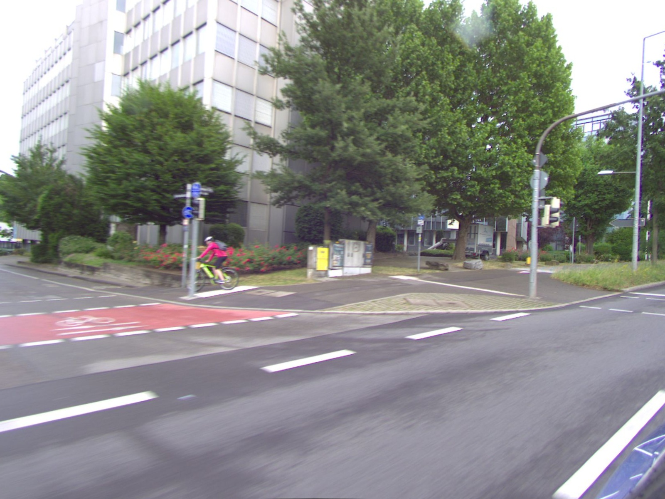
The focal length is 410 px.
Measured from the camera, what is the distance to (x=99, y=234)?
90.9ft

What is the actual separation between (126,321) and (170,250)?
10.1 m

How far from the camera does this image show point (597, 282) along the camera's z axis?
16.6 m

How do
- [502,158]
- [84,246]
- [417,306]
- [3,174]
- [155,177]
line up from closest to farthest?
1. [417,306]
2. [155,177]
3. [502,158]
4. [84,246]
5. [3,174]

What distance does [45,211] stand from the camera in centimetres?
2630

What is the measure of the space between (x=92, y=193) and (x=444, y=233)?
34226mm

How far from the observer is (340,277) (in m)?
16.1

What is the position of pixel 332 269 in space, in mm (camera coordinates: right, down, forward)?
(-4, 756, 16416)

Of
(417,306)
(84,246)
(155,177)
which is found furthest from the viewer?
(84,246)

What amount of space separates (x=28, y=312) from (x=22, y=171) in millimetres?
24204

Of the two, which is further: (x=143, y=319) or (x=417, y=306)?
(x=417, y=306)

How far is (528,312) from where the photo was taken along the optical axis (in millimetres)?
10209

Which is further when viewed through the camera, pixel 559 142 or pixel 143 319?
pixel 559 142

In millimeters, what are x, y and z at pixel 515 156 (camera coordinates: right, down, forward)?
(10096, -4929, 23088)

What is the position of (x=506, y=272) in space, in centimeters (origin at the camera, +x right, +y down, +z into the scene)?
(861, 107, 2082)

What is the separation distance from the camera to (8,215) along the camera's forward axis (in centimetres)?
2920

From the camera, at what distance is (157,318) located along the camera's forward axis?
873 cm

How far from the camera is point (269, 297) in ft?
38.1

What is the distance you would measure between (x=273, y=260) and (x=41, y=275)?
14561mm

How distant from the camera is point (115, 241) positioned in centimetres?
2396

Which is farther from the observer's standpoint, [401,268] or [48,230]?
[48,230]

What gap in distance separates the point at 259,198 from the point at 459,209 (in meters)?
13.3

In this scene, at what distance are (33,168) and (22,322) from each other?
26944 millimetres
